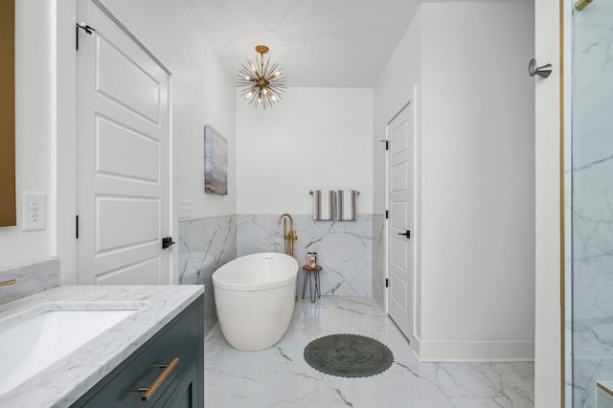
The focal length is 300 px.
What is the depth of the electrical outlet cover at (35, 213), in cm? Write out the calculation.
Endpoints: (34, 192), (33, 231)
True span ≈ 12.9 cm
Apparent span = √((34 - 33)² + (231 - 192)²) = 39 px
Depth = focal length · true span / apparent span = 300 · 12.9 / 39 = 99.2 cm
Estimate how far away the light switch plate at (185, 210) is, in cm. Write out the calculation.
Endpoints: (185, 199), (185, 219)
True span ≈ 14.3 cm
Apparent span = 219 - 199 = 20 px
Depth = focal length · true span / apparent span = 300 · 14.3 / 20 = 214.5 cm
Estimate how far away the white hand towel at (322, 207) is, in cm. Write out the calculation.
Endpoints: (320, 190), (320, 221)
True span ≈ 38.4 cm
Apparent span = 221 - 190 = 31 px
Depth = focal length · true span / apparent span = 300 · 38.4 / 31 = 371.6 cm
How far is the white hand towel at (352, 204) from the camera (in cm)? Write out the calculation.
Endpoints: (350, 190), (350, 221)
True span ≈ 38.3 cm
Apparent span = 221 - 190 = 31 px
Depth = focal length · true span / apparent span = 300 · 38.3 / 31 = 370.6 cm
